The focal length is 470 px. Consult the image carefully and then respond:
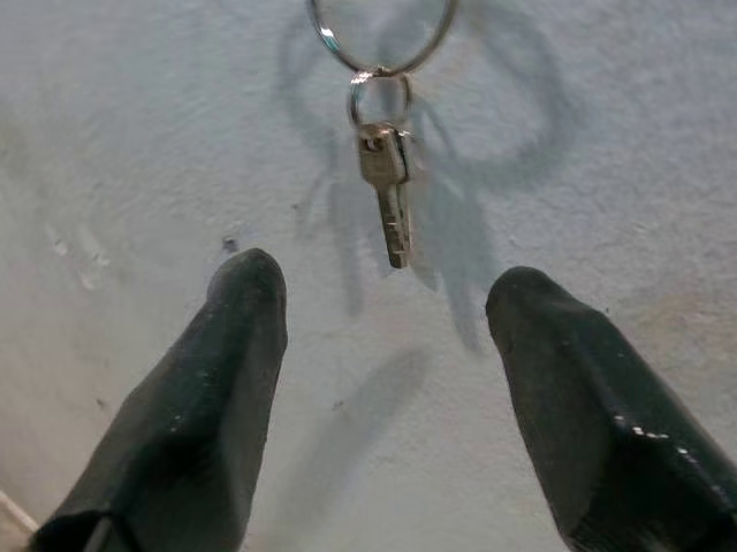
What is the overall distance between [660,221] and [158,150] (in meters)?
0.163

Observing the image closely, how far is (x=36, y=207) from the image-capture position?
246mm

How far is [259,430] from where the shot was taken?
0.075 metres

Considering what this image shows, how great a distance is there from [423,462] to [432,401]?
3.4 centimetres

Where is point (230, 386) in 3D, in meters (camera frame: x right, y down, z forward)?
(-0.018, 0.016, 0.063)

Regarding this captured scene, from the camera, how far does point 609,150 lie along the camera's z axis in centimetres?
10.0

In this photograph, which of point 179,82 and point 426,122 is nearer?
point 426,122

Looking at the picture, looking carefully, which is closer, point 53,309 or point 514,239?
point 514,239

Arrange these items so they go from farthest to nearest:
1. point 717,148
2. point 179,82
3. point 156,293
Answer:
point 156,293, point 179,82, point 717,148

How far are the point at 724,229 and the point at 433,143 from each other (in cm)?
6.5

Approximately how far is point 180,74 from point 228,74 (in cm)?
2.2

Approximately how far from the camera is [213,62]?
0.142m

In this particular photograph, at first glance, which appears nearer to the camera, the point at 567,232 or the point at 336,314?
the point at 567,232

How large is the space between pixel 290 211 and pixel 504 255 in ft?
0.237

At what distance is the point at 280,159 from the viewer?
14.6 centimetres

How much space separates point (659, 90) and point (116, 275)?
23.3cm

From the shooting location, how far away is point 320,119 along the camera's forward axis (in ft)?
0.427

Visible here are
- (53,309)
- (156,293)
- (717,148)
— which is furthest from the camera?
(53,309)

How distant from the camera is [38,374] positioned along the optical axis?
37.8 centimetres

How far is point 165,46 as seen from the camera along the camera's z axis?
14.9 cm

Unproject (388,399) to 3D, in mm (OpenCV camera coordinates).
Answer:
(8, 48, 175)

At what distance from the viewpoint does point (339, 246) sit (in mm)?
152

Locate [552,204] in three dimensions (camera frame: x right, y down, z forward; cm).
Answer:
(4.3, -1.6, 10.9)
